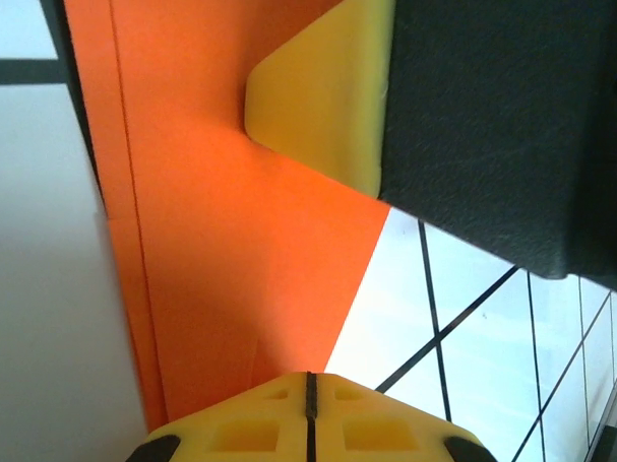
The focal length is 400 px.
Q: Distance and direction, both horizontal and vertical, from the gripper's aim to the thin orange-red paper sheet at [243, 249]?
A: Move the gripper 1.6 cm left and 3.0 cm up.
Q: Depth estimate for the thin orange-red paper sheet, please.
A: Maybe 9.4 cm.
